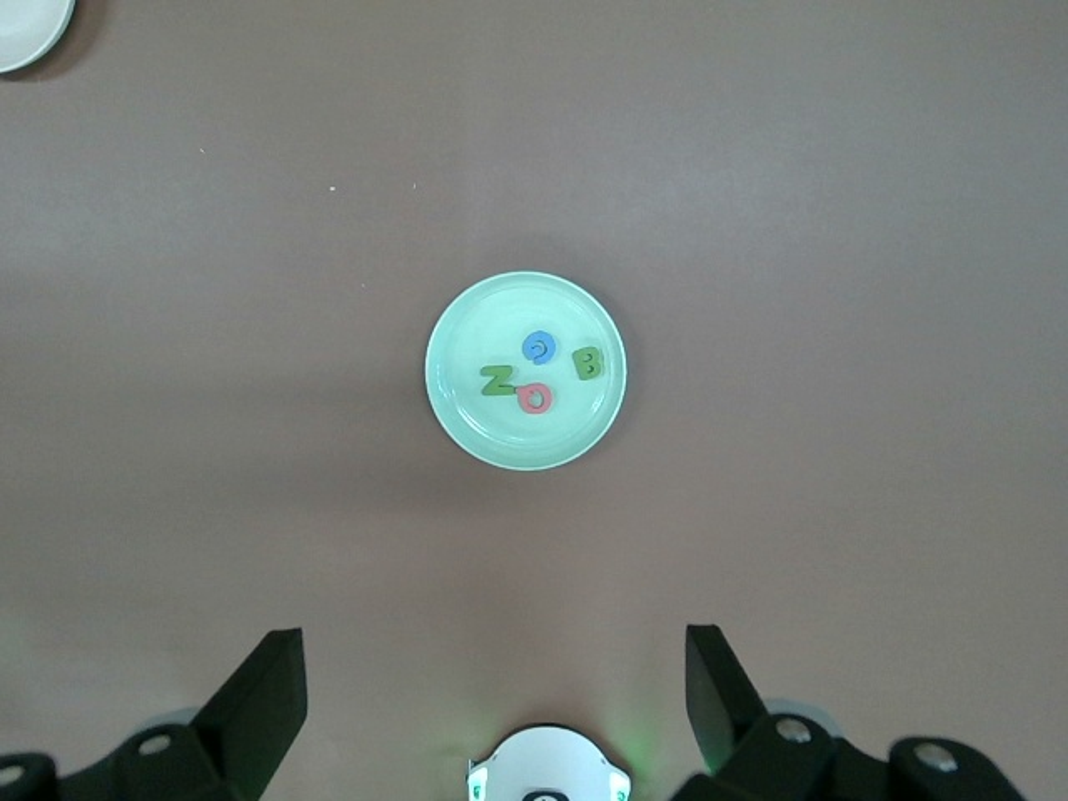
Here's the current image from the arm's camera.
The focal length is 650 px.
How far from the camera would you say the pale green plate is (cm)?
66.0
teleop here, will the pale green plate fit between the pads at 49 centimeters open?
yes
